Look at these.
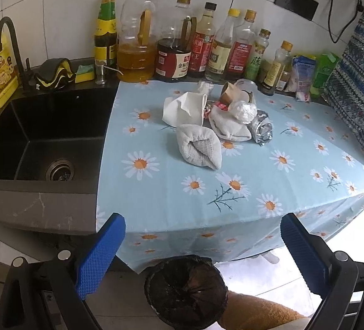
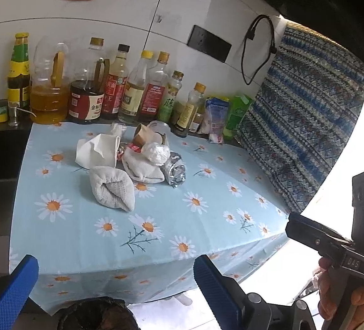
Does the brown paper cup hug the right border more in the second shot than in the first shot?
no

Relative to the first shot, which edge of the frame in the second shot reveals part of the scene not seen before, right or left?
right

